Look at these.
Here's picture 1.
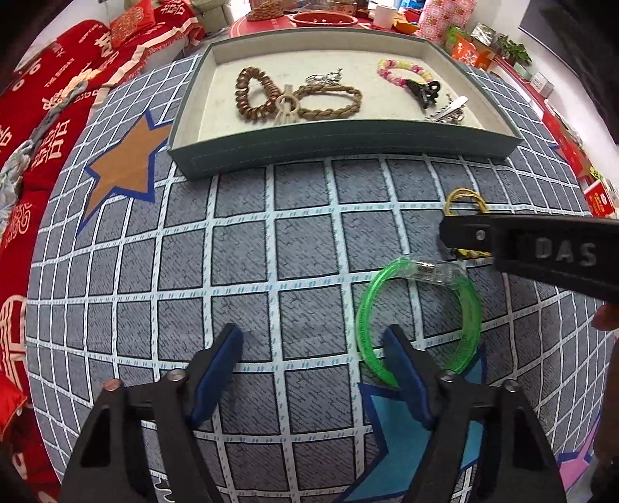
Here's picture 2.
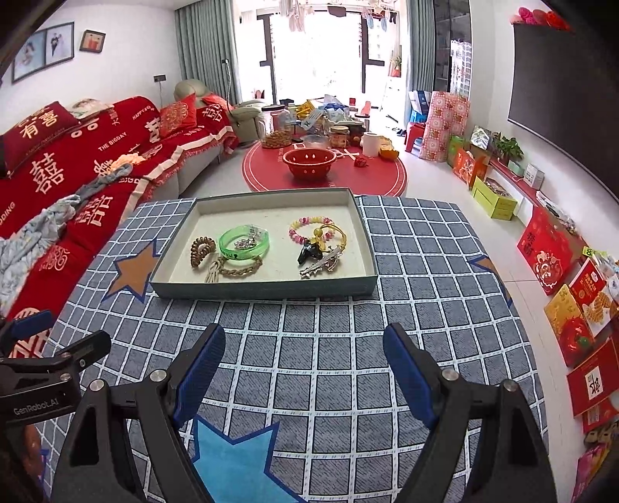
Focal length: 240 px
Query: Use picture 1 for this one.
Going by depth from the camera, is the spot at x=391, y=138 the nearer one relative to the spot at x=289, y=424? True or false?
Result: False.
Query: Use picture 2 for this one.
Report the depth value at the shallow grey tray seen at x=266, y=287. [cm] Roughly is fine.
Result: 27 centimeters.
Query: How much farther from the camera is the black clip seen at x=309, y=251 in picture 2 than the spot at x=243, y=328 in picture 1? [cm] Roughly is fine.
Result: 22 centimeters.
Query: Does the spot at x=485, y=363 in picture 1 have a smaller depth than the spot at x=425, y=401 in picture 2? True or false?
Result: False.
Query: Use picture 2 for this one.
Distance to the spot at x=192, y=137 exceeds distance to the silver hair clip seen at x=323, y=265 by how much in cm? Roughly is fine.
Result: 114 centimeters.
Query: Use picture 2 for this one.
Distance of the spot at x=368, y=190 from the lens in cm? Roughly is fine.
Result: 70 centimeters.
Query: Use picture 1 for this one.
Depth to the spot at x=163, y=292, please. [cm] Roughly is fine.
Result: 10 centimeters.
